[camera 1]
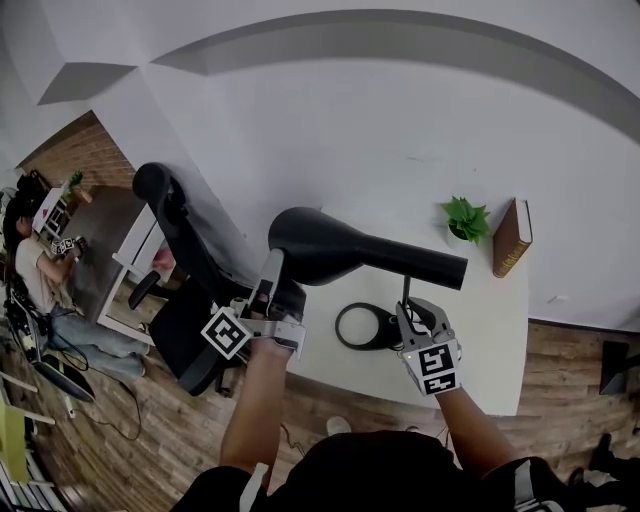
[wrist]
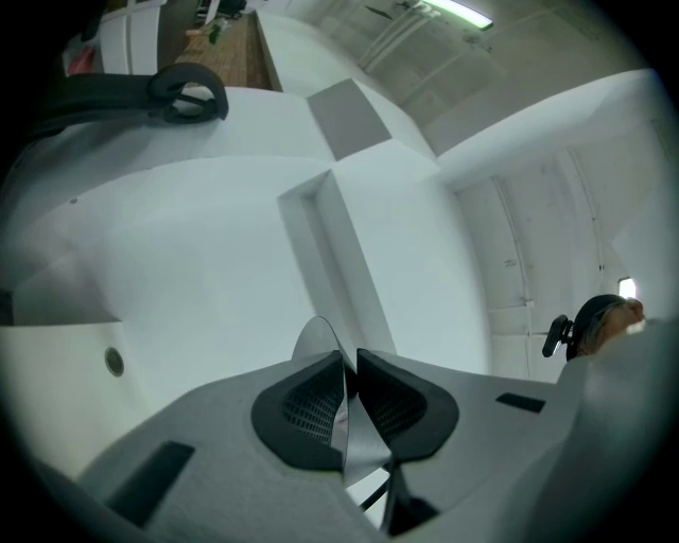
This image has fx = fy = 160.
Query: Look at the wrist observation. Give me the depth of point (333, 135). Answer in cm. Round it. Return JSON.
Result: {"answer_cm": 44}
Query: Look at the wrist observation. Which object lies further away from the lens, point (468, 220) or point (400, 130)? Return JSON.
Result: {"answer": "point (468, 220)"}
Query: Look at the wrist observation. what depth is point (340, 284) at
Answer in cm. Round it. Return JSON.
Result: {"answer_cm": 58}
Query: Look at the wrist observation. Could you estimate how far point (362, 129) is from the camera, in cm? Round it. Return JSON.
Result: {"answer_cm": 42}
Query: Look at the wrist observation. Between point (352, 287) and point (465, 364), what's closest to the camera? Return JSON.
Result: {"answer": "point (352, 287)"}
